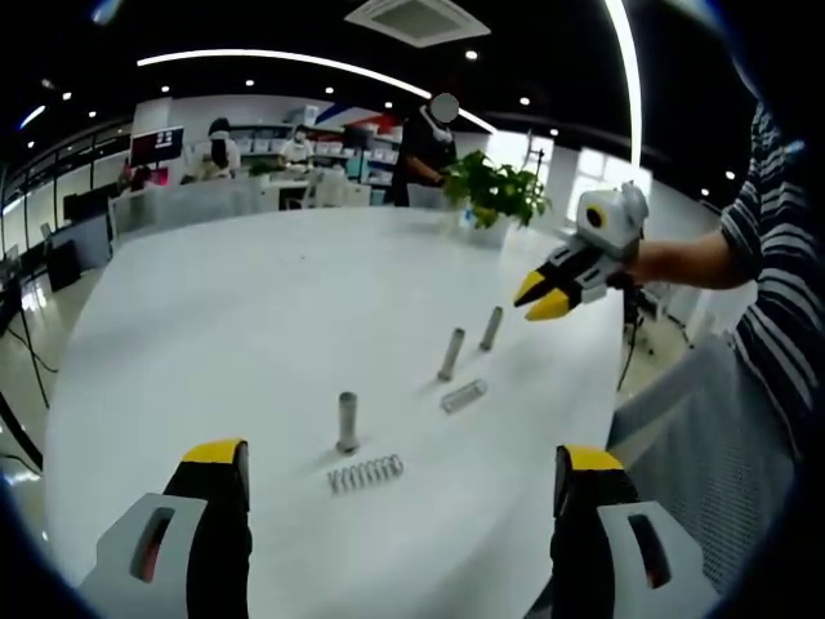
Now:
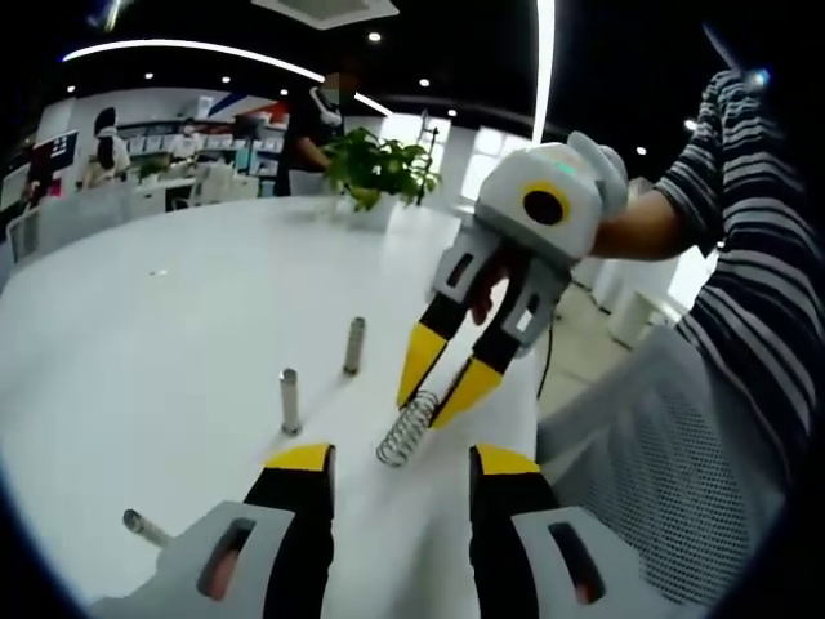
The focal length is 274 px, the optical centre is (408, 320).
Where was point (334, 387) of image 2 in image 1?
[472, 357]
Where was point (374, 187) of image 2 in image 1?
[492, 207]
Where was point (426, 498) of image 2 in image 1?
[531, 436]
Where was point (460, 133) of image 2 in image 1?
[563, 153]
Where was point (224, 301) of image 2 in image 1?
[376, 287]
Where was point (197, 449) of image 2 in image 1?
[367, 381]
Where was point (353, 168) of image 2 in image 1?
[474, 189]
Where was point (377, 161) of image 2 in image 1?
[494, 184]
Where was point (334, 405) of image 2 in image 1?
[472, 368]
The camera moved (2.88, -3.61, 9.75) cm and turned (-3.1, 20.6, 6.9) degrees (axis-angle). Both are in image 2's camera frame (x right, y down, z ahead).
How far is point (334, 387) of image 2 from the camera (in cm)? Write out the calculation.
Same point in image 1: (472, 357)
Lens distortion: small
With the camera's turn undone = (472, 357) rotated by (3.1, -20.6, -6.9) degrees = (375, 339)
Parallax in y = 339 - 387 = -48 px
Pixels from centre = 339 - 320 = 19 px
Depth = (focal length * move down - pixels from centre * move ahead) / parallax = (274 * (-3.61) - 19 * 9.75) / (-48) = (-989.14 - 185.25) / (-48) = -1174.39 / (-48) = 24.5 cm
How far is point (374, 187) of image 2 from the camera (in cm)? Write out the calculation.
Same point in image 1: (492, 207)
Lens distortion: too large to triangulate
Estimated depth: about 73.8 cm
